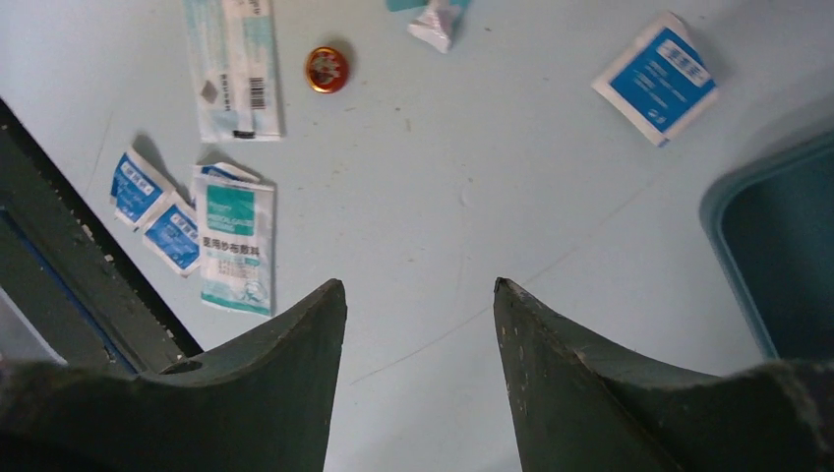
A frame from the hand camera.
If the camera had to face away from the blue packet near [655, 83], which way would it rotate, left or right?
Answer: Left
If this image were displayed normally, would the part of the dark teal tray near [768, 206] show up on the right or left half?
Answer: Right
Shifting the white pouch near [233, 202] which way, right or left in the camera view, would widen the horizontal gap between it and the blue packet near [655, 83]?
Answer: Left
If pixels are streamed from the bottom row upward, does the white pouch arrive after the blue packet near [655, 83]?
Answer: No
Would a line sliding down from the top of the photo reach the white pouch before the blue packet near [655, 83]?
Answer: No
